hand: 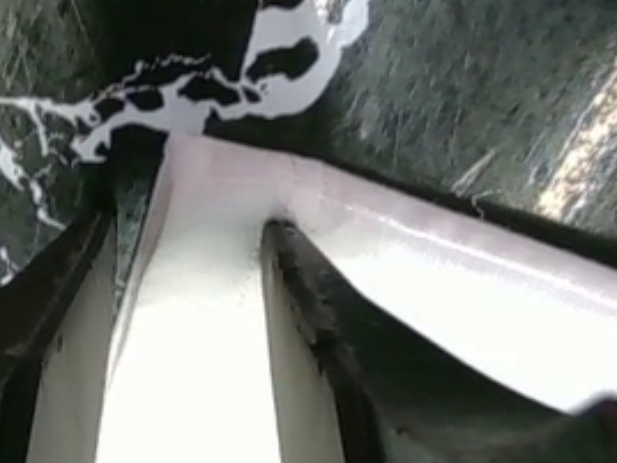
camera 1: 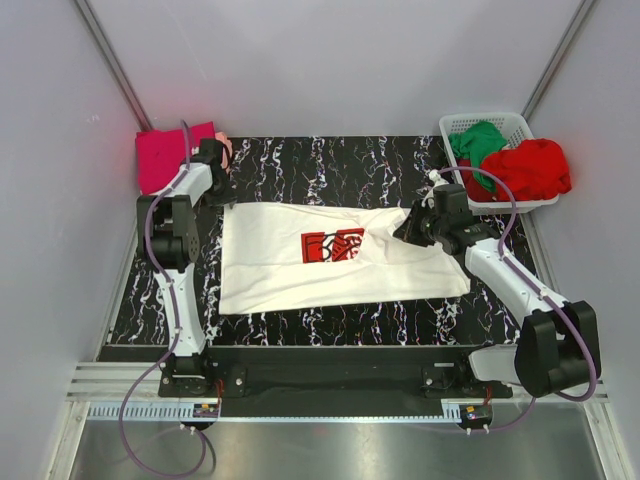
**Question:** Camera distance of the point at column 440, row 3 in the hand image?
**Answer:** 13.8 cm

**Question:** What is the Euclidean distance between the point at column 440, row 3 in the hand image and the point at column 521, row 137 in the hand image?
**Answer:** 2.8 cm

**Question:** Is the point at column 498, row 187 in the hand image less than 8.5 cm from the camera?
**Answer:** no

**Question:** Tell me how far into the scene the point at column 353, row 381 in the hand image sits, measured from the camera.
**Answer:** 8.8 cm

